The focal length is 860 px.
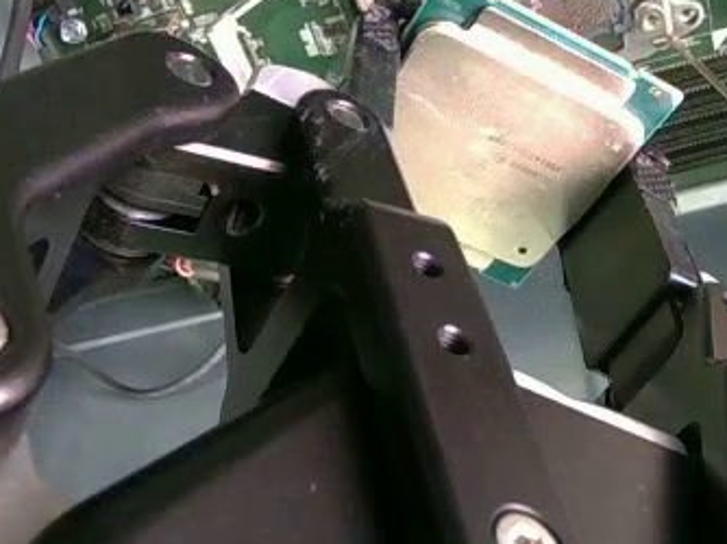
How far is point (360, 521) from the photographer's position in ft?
0.231

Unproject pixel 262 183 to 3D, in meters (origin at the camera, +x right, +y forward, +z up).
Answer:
(-0.013, 0.114, 0.012)

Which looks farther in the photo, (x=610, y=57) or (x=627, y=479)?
(x=610, y=57)

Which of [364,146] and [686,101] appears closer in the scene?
[364,146]

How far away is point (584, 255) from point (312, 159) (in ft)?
0.193

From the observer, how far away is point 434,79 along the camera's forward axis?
14.2 centimetres

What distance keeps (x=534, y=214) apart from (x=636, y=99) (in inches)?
1.05

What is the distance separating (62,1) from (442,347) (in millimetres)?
223

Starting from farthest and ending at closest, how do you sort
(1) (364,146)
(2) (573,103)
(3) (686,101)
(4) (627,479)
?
(3) (686,101)
(2) (573,103)
(1) (364,146)
(4) (627,479)

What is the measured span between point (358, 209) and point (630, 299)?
0.181 feet

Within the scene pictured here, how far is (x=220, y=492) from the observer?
0.068 meters

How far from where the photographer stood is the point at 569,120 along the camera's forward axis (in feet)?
0.459

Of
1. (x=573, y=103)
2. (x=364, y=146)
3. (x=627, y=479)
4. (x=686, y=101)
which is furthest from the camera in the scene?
(x=686, y=101)

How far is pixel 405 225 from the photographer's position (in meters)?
0.093

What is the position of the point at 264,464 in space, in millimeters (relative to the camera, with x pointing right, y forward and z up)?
(-8, 71, -15)

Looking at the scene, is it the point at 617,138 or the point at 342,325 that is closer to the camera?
the point at 342,325

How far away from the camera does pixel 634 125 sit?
140 millimetres

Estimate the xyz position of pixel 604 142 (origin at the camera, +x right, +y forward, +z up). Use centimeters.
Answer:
(4.0, 14.1, 2.2)

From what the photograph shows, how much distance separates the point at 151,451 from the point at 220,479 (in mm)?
224

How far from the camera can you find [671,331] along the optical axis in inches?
4.67

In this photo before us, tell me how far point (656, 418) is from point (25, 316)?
0.075 metres

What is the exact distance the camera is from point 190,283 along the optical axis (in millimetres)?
333

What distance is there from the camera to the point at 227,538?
6.5 centimetres
